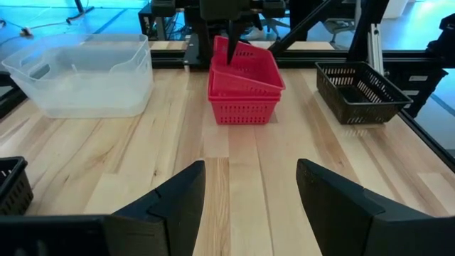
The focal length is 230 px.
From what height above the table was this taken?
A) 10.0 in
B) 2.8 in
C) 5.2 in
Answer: A
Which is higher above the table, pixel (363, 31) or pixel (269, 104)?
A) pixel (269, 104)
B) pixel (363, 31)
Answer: B
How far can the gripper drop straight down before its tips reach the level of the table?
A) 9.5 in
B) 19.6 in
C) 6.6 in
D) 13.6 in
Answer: C
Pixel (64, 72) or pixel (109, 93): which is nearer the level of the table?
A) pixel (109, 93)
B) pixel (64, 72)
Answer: B
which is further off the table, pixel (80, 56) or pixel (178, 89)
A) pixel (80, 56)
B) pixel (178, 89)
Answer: A
